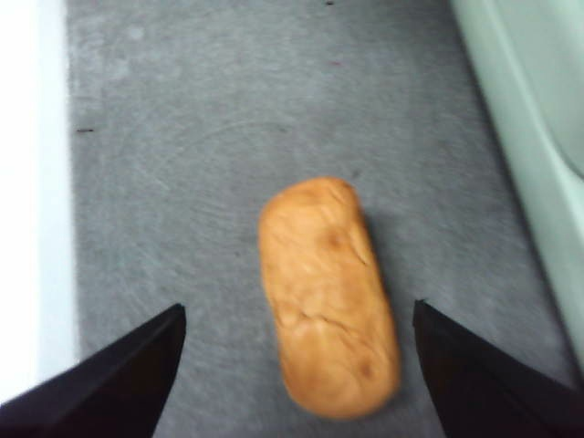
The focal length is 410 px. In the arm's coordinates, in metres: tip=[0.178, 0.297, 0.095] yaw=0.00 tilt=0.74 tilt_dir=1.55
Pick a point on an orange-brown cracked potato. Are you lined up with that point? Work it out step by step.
Orange-brown cracked potato: at (339, 355)
Spot straight below the gripper: (300, 326)
Gap right in the picture ~ 0.014 m
Gap up in the picture ~ -0.009 m
Picture right, in the arm's axes = (cos(yaw), sin(yaw)) = (cos(0.00), sin(0.00)) = (1.000, 0.000)
Picture up, in the arm's axes = (-sin(yaw), cos(yaw)) = (0.000, 1.000)
Move = gap right * picture right + gap up * picture up = 0.014 * (1.000, 0.000) + (-0.009) * (0.000, 1.000) = (0.014, -0.009) m
Target = tip + move = (0.178, 0.297) + (0.014, -0.009) = (0.192, 0.288) m
Length of the move = sqrt(0.014**2 + (-0.009)**2) = 0.017 m
Lined up (within 0.02 m)? 0.017 < 0.02, so yes
